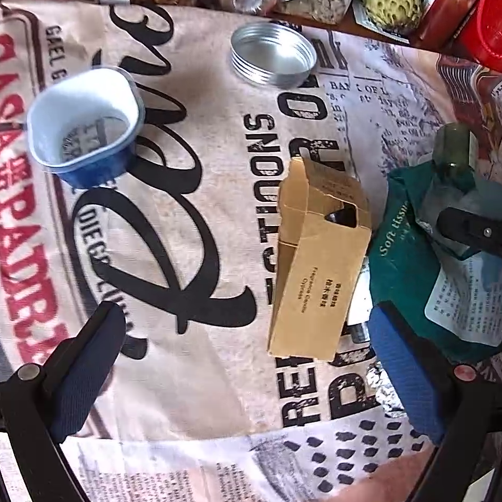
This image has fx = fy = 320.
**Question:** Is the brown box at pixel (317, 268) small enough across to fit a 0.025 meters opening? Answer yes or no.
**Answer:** No

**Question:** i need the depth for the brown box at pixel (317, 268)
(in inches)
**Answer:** About 6.1 inches from the camera.

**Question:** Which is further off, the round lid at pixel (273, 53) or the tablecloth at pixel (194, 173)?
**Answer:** The round lid, it's more distant.

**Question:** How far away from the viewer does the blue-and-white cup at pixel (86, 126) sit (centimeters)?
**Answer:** Close to 20.0 centimeters.

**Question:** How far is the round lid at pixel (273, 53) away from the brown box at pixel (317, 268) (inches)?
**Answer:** 7.1 inches or so.

